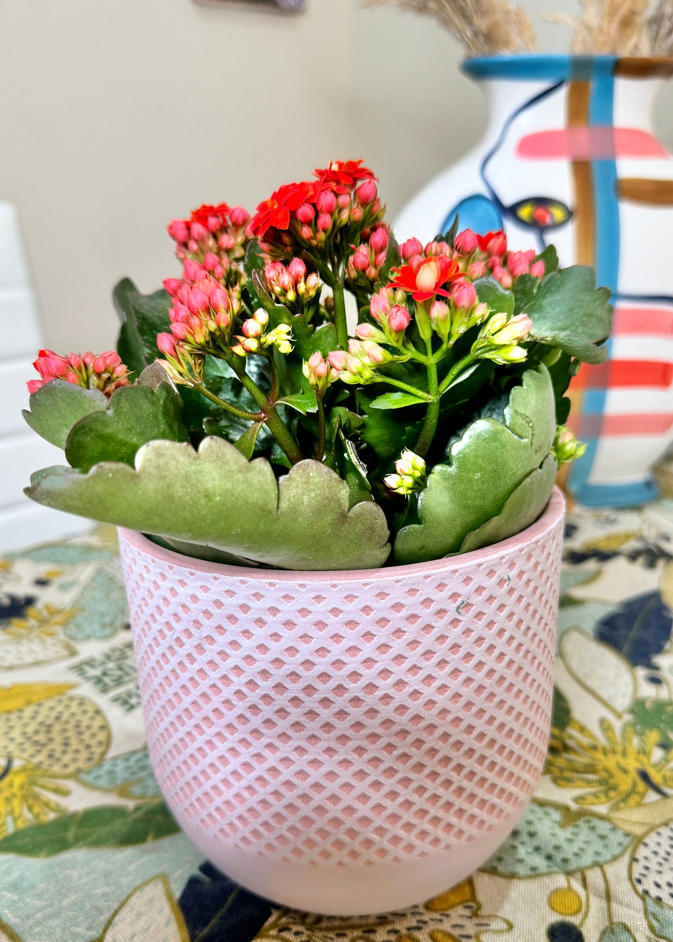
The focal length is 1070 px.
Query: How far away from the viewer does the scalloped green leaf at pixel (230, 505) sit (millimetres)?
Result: 287
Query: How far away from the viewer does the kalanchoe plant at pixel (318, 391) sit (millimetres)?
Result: 318
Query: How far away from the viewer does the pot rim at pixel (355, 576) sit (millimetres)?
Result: 309
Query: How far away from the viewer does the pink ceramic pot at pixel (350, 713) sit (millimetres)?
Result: 324
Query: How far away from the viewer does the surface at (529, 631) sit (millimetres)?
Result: 345
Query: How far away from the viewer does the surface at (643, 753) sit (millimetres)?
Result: 462
